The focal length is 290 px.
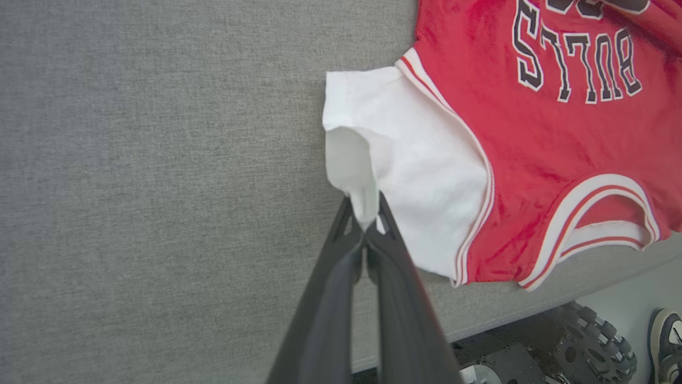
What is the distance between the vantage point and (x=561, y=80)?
20.9 cm

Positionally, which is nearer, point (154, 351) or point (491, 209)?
point (154, 351)

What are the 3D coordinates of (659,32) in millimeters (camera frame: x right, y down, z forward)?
(305, -152, 238)

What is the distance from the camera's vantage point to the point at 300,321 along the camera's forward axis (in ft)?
0.203

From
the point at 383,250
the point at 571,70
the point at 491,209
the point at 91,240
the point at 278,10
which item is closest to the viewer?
the point at 383,250

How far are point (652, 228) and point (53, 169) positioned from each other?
0.435m

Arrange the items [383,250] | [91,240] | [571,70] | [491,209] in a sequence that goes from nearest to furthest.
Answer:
[383,250] < [91,240] < [491,209] < [571,70]

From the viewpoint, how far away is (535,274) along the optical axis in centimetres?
19.9

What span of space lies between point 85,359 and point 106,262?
0.051m

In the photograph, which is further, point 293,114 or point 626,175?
point 626,175

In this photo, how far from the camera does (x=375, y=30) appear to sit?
0.180 meters

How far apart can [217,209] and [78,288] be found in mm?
76

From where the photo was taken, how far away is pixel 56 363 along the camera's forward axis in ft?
0.469

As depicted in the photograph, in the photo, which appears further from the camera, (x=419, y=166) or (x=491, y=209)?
(x=491, y=209)

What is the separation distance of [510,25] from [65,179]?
29.1cm

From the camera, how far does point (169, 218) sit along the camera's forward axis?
152 millimetres

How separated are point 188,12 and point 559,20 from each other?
0.275m

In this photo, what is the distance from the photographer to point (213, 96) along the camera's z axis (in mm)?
156

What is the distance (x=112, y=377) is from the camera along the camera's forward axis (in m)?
0.150

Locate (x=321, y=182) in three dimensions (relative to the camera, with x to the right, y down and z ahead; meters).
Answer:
(-0.012, -0.006, 0.171)

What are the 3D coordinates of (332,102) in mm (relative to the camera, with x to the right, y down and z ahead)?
(-5, -52, 164)

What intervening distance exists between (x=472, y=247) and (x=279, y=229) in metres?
0.127

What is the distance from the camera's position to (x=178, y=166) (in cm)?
15.3
